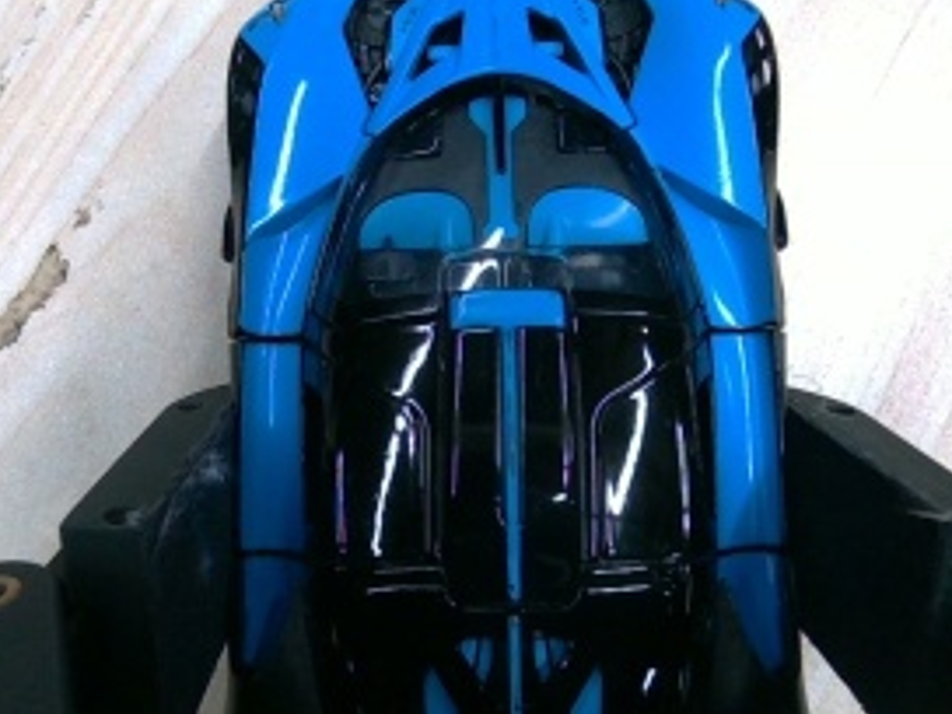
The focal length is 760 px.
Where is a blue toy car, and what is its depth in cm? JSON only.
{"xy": [505, 232], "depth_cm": 8.0}
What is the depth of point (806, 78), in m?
0.116
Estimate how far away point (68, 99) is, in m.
0.119
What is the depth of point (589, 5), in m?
0.085
